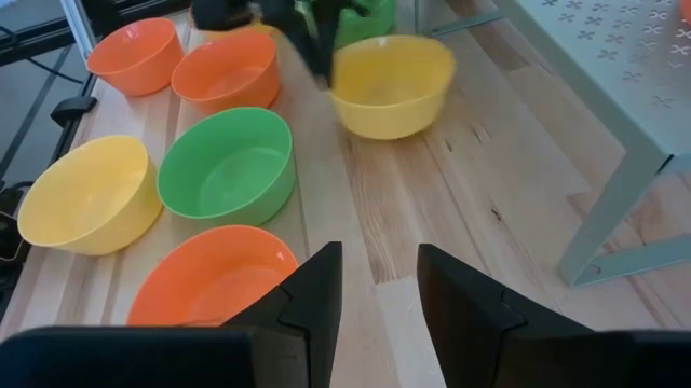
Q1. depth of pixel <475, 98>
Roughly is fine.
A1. 13 in

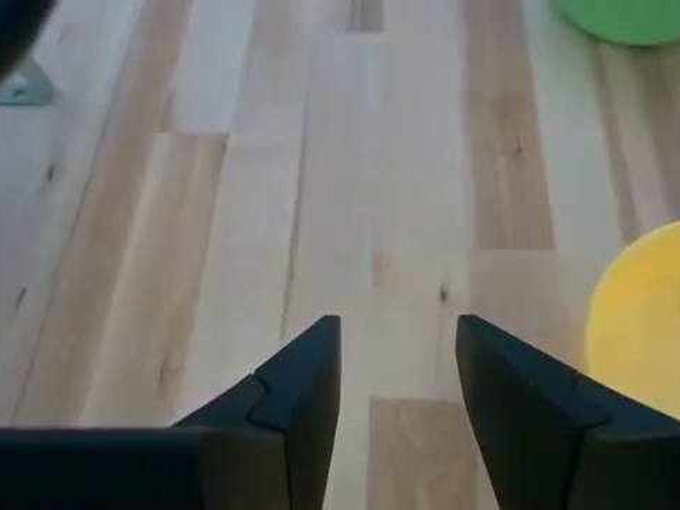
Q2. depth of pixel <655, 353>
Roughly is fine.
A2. 8 in

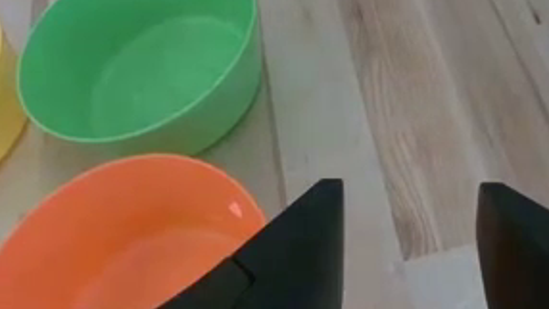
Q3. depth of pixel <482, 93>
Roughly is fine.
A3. 11 in

